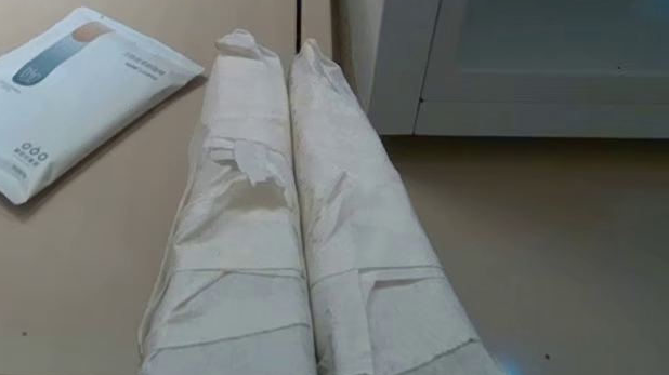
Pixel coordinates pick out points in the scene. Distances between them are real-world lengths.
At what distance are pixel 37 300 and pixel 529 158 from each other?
22.6 centimetres

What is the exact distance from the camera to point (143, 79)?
13.63 inches

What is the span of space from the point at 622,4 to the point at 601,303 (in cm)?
13.7

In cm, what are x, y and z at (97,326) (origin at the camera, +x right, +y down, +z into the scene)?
(-9.0, 5.3, 26.2)

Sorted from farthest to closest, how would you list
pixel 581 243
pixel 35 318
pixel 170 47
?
pixel 170 47 → pixel 581 243 → pixel 35 318

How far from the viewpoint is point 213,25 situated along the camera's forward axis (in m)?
0.392

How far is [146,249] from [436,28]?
0.148 m

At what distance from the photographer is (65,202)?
0.299m

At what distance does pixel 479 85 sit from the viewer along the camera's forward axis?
0.307m

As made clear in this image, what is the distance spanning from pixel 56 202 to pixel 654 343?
0.244m

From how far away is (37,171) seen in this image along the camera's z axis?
29.8cm

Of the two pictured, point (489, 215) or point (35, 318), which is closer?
point (35, 318)

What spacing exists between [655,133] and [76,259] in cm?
25.8

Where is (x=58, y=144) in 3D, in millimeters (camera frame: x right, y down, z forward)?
(-128, -20, 310)

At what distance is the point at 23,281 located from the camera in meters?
0.271

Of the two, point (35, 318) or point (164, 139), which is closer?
point (35, 318)

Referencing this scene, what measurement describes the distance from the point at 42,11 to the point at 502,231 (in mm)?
285

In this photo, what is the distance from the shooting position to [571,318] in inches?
11.36

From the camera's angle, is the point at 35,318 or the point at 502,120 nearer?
the point at 35,318

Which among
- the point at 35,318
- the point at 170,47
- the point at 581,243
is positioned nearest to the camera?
the point at 35,318

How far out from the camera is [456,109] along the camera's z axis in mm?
316

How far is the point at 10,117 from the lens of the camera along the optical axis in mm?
322

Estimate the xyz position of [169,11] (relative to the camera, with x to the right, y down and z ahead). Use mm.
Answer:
(-98, -105, 400)
